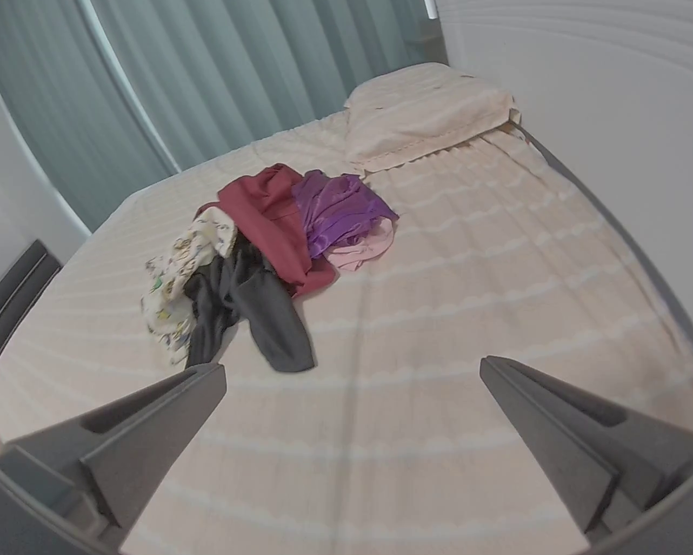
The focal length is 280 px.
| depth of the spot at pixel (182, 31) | 100 cm. |
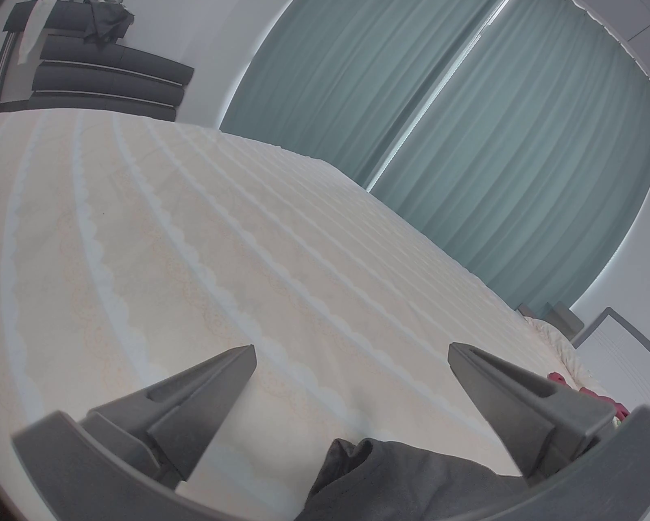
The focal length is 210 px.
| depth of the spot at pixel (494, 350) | 36 cm. |
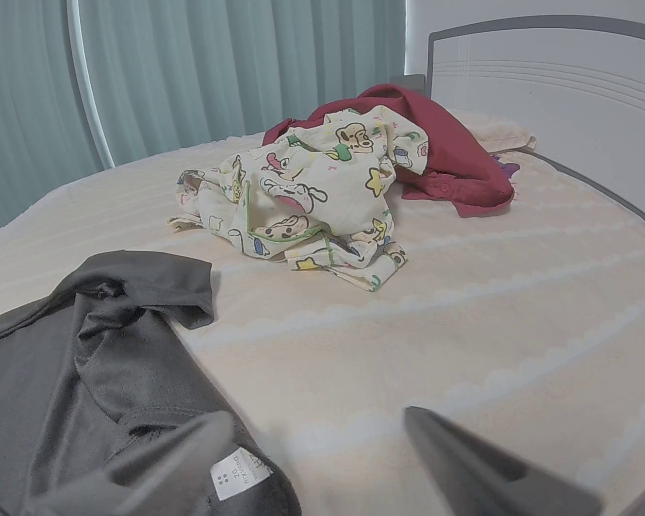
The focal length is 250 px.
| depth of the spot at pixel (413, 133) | 31 cm. |
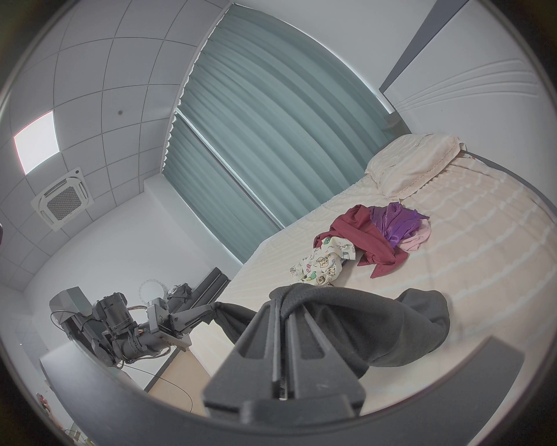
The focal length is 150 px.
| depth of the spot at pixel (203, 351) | 66 cm. |
